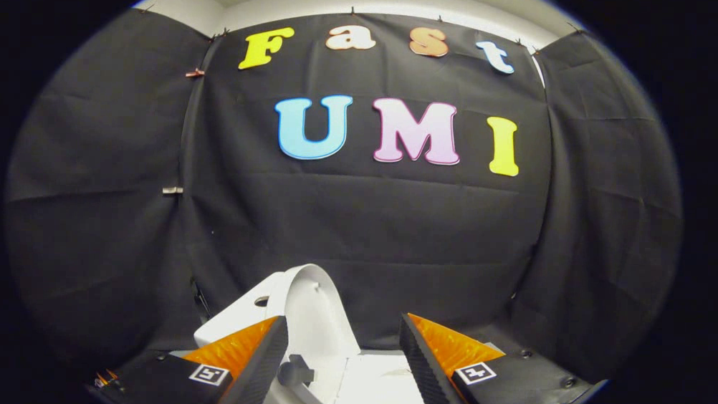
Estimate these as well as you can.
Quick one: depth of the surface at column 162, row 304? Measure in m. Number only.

0.765

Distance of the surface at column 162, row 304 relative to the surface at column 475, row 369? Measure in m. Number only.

1.367

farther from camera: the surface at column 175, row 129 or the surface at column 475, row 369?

surface at column 175, row 129

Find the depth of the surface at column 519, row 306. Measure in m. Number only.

0.893

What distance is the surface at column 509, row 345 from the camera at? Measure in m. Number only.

0.832

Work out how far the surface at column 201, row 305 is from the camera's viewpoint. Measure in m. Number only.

0.955

